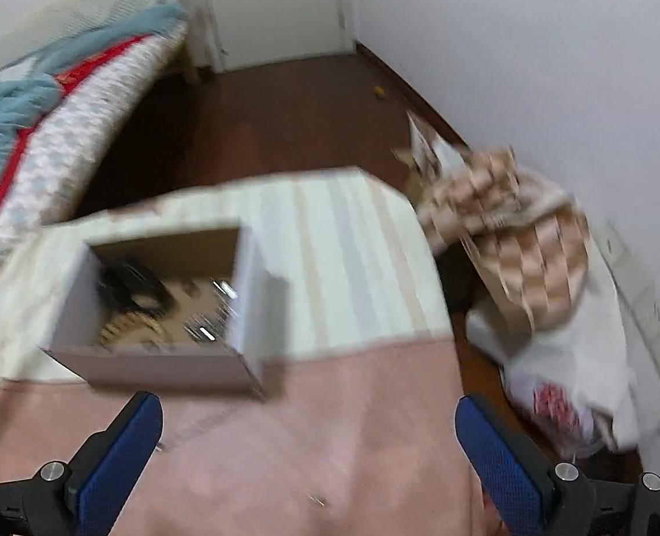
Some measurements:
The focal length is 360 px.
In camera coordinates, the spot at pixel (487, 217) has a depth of 0.65 meters.
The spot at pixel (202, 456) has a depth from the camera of 0.23 meters.
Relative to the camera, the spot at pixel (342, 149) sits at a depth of 1.28 meters.
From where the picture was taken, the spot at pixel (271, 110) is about 1.54 meters away.
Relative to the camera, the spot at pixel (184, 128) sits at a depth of 1.50 meters.
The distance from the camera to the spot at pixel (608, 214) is 0.57 meters.
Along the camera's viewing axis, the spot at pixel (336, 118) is 1.45 meters out.
